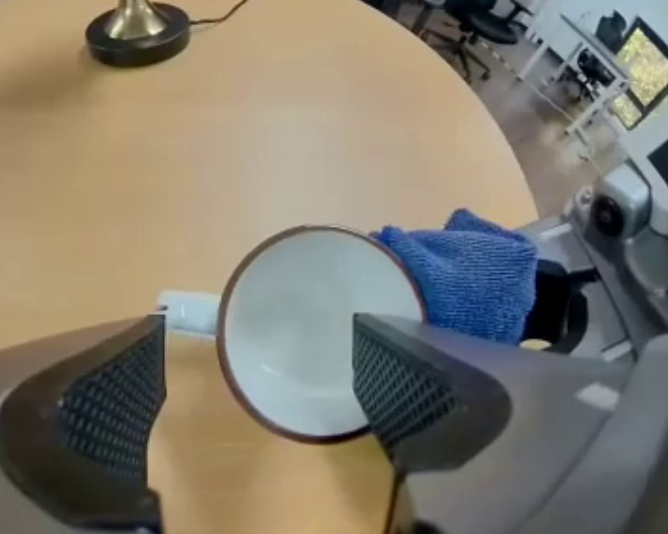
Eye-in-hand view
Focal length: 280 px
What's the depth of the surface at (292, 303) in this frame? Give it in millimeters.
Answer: approx. 98 mm
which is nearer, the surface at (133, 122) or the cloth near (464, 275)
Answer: the cloth near (464, 275)
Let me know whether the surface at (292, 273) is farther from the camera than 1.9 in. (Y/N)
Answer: Y
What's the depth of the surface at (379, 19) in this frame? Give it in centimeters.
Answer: approx. 38.9 cm
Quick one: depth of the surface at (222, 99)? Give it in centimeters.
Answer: approx. 22.8 cm
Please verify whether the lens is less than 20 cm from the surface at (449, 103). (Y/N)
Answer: N
